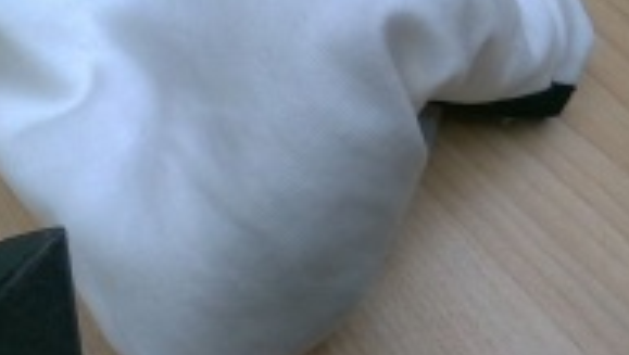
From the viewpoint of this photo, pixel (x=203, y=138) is 12.6cm away.
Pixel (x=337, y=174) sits 11.6cm from the camera.
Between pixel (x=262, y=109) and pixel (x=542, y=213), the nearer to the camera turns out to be pixel (x=262, y=109).
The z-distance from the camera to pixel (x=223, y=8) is 12.7cm.
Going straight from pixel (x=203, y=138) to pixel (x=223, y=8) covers 2.3cm.
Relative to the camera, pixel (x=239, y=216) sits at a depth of 11.9cm.
